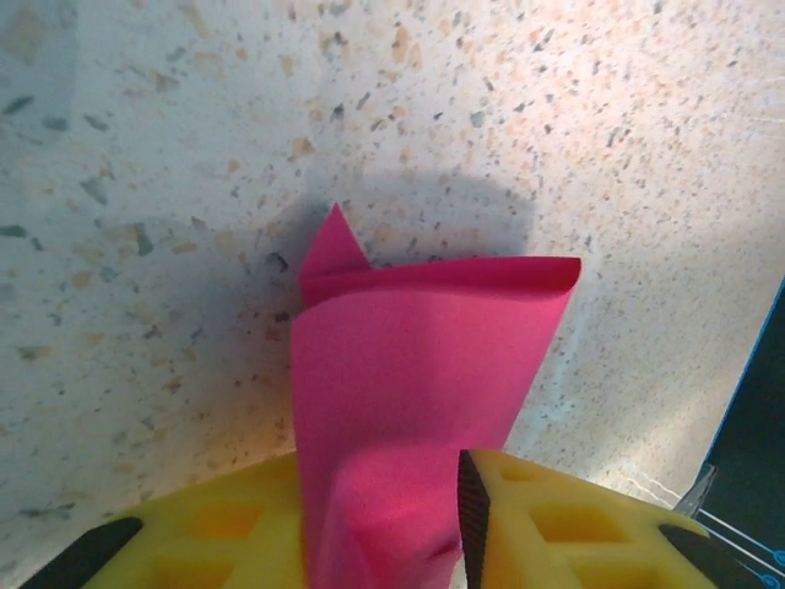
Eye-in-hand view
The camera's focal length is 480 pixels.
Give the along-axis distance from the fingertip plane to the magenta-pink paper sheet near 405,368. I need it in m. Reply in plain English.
Around 0.008 meters to go.
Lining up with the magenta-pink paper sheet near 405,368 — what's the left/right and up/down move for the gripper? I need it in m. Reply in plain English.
Move 0.001 meters to the right and 0.018 meters up.
